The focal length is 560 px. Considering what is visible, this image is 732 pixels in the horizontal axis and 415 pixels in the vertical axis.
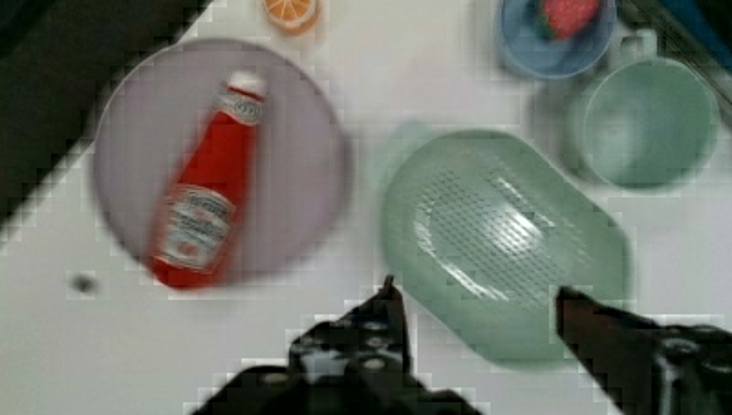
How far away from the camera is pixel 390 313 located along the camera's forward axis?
0.138m

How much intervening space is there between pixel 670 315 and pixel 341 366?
575mm

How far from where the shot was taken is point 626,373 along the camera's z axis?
13.7cm

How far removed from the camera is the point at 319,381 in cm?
11.2

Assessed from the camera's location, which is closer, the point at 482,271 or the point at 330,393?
the point at 330,393

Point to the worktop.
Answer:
(116, 357)

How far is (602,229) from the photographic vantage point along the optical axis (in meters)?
0.553

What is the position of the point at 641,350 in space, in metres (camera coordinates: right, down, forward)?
(0.064, 0.033, 0.130)

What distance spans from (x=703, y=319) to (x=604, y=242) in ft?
0.478

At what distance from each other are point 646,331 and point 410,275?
0.436 meters

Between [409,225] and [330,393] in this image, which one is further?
[409,225]

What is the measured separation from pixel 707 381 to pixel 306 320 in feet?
1.669

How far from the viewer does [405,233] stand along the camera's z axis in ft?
1.861

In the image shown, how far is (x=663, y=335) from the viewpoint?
0.127 meters

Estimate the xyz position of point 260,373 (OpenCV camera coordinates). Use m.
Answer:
(-0.020, 0.031, 0.106)

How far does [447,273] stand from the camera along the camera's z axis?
1.858 ft

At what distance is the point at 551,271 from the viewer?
56.4 cm

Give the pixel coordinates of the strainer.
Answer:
(504,240)

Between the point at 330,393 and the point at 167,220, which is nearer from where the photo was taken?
the point at 330,393
